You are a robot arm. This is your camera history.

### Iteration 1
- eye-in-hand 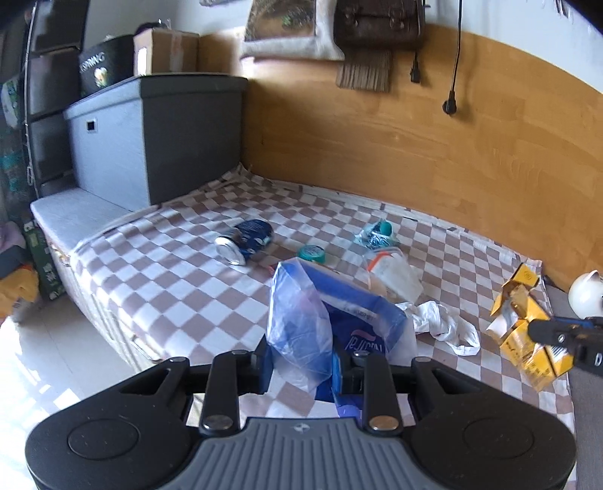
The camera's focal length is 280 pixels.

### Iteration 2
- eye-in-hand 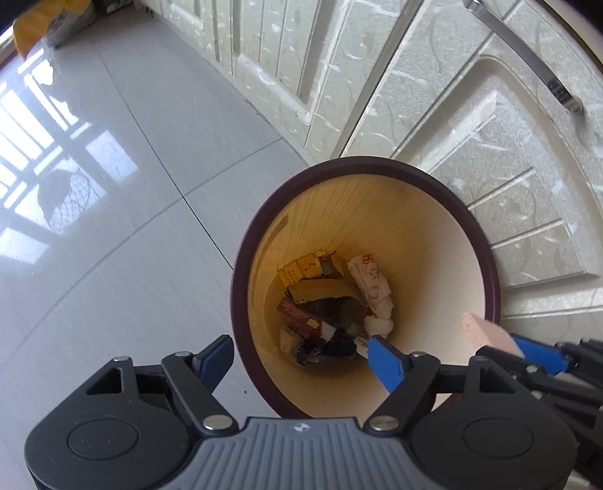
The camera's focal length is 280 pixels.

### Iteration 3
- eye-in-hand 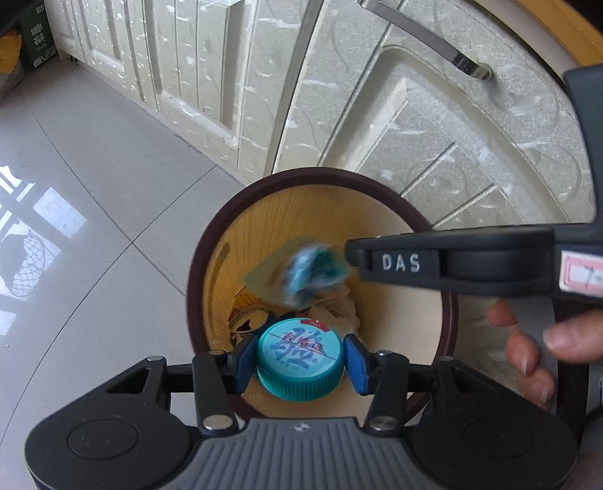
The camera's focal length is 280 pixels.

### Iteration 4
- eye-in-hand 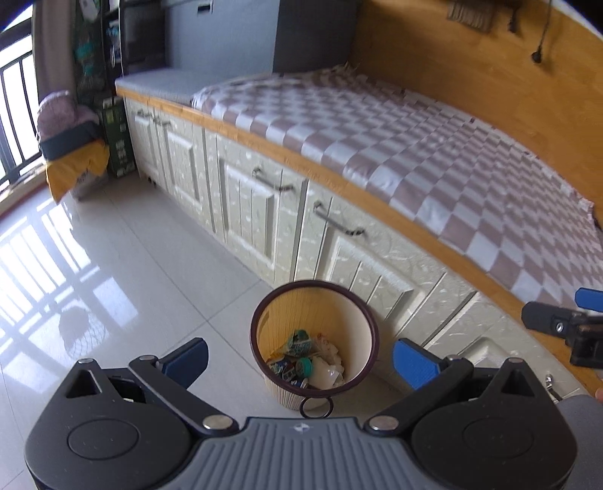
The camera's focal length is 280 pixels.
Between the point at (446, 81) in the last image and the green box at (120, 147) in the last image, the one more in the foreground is the point at (446, 81) in the last image.
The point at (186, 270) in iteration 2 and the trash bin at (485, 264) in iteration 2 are 43 cm apart.
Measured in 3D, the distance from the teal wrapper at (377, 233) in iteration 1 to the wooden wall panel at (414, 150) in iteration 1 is 28 cm.
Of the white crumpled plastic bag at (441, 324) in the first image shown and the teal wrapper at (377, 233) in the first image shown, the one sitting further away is the teal wrapper.
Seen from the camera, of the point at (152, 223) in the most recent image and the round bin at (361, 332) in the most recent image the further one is the point at (152, 223) in the most recent image.
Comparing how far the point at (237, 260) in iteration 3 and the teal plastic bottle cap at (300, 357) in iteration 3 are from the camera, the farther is the point at (237, 260) in iteration 3.
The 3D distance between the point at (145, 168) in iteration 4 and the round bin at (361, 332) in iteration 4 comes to 118 cm.
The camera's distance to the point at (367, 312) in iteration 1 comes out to 15 cm.
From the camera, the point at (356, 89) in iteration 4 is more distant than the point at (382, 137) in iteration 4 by 24 cm.
